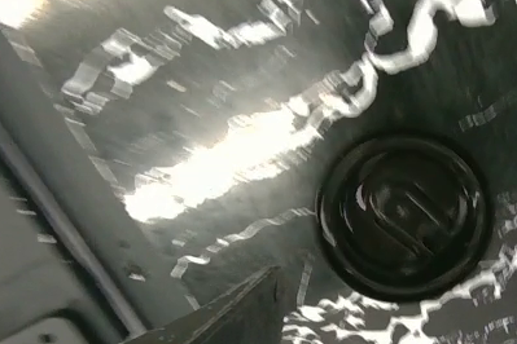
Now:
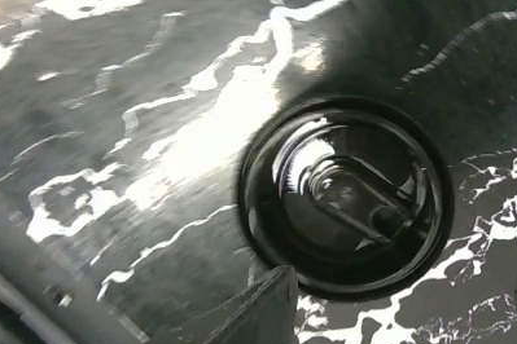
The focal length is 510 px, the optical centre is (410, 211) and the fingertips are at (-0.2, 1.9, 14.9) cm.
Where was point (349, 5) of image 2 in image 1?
[426, 64]
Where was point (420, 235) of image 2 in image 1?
[456, 253]
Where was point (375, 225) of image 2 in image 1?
[421, 240]
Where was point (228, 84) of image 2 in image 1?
[320, 110]
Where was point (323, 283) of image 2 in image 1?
[371, 284]
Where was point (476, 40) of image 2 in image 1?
out of view
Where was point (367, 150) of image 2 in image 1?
[424, 178]
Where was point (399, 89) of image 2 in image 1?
[456, 132]
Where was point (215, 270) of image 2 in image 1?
[278, 264]
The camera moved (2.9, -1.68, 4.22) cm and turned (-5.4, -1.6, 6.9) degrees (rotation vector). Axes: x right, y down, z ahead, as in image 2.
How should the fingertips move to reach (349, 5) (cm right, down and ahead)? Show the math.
In image 1: (426, 64)
Lens distortion: small
Without the rotation = (426, 64) rotated by (5.4, 1.6, -6.9) degrees = (420, 9)
Parallax in x = 420 - 349 = 71 px
Pixels from centre = 420 - 410 = 10 px
Depth = (focal length * move right - pixels from centre * move ahead) / parallax = (510 * 2.9 - 10 * 4.22) / 71 = (1479 - 42.2) / 71 = 1436.8 / 71 = 20.2 cm
Right of the camera = (x - centre x) * depth / focal length = (349 - 410) * 20.2 / 510 = -2.4 cm
Down from the camera = (y - centre y) * depth / focal length = (5 - 211) * 20.2 / 510 = -8.2 cm
Offset = (right, down, depth) - fingertips = (-2.4, -8.2, 20.2) - (-0.2, 1.9, 14.9) = (-2.2, -10.1, 5.3) cm
Between the fingers? no
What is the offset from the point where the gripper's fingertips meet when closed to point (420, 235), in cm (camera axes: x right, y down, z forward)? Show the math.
In image 1: (456, 253)
Lens distortion: small
Without the rotation = (456, 253) rotated by (5.4, 1.6, -6.9) degrees = (472, 198)
Parallax in x = 472 - 420 = 52 px
Pixels from centre = 472 - 410 = 62 px
Depth = (focal length * move right - pixels from centre * move ahead) / parallax = (510 * 2.9 - 62 * 4.22) / 52 = (1479 - 261.64) / 52 = 1217.36 / 52 = 23.4 cm
Right of the camera = (x - centre x) * depth / focal length = (420 - 410) * 23.4 / 510 = 0.5 cm
Down from the camera = (y - centre y) * depth / focal length = (235 - 211) * 23.4 / 510 = 1.1 cm
Offset = (right, down, depth) - fingertips = (0.5, 1.1, 23.4) - (-0.2, 1.9, 14.9) = (0.7, -0.8, 8.5) cm
Between the fingers? no
